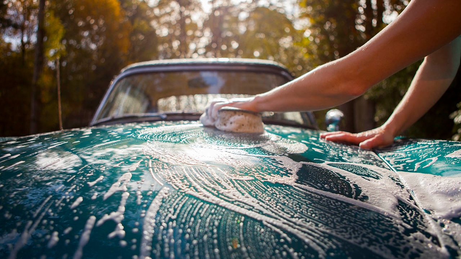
Prompt: Give the depth of the windshield relative to the camera.
Response: Approximately 2.23 m.

Prompt: Report the depth value at the windshield wiper near (x=149, y=117).
Response: Approximately 1.97 m.

Prompt: How far is the windshield near (x=188, y=92) to the windshield wiper near (x=149, y=117)?
Response: Approximately 0.34 m.

Prompt: how far is it the car roof near (x=204, y=63) to point (x=400, y=120)
Response: Approximately 1.17 m.

Prompt: Is the gap between the camera and the car roof smaller than 0.9 m? (yes/no)
Response: No.

